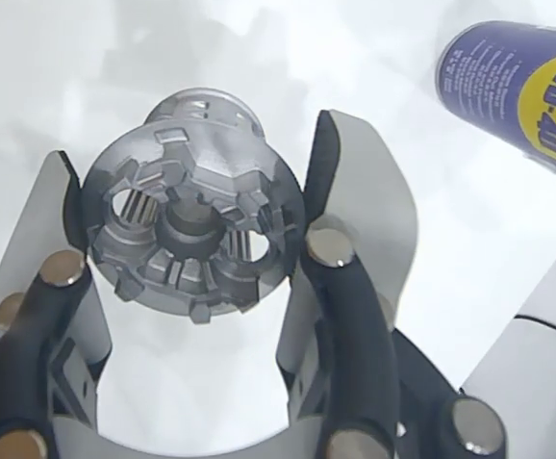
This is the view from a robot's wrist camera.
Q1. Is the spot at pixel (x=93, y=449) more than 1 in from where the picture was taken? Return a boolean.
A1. true

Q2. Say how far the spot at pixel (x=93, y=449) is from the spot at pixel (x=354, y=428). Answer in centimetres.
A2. 3.4 cm

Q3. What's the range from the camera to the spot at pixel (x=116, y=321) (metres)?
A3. 0.259 m

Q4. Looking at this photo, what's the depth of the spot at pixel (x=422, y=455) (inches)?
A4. 3.1 in

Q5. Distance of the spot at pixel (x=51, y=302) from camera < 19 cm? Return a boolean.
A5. true

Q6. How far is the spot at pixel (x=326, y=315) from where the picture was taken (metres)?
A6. 0.083 m

